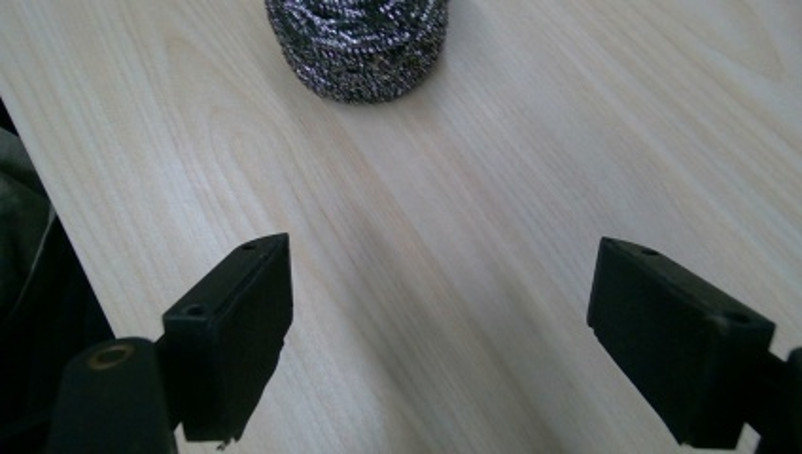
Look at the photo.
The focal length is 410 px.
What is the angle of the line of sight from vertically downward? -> about 12°
